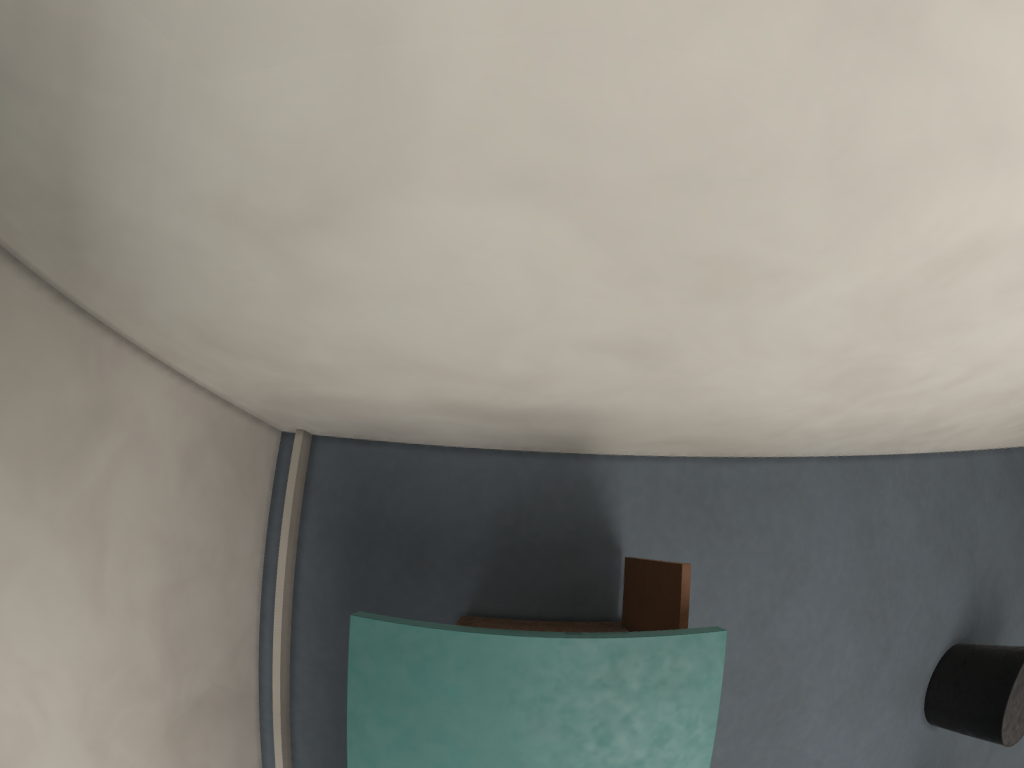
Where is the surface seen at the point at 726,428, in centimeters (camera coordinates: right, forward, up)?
(71.5, 135.3, -14.8)

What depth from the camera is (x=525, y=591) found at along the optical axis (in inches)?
64.00

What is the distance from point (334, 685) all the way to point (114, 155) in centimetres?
195.6

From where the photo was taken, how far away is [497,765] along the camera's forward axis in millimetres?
694

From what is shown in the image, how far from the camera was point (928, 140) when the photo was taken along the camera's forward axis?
0.274 m

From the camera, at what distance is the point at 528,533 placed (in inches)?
67.23

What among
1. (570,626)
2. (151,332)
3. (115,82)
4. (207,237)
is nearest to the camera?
(115,82)

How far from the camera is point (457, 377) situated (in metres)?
1.059

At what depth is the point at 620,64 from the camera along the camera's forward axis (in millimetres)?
306

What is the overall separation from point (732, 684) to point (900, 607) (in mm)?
1076

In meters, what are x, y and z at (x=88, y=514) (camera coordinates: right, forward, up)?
(-1.135, 0.760, -0.350)

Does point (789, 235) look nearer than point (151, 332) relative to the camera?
Yes

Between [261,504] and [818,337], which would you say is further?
[261,504]

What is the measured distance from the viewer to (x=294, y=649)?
1.528 m

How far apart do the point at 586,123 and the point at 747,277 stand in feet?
1.180

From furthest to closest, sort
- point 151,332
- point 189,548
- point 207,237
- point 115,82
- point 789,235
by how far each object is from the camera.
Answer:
point 189,548 > point 151,332 > point 207,237 > point 789,235 > point 115,82

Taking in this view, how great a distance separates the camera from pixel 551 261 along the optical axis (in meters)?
0.601

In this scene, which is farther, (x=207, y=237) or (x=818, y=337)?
(x=818, y=337)

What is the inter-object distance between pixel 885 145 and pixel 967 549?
289.5cm

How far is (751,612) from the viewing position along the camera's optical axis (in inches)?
60.63

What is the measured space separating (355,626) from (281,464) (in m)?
1.253

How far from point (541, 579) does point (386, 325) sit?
4.147ft

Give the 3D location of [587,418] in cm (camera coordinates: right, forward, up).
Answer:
(22.8, 132.1, -10.4)
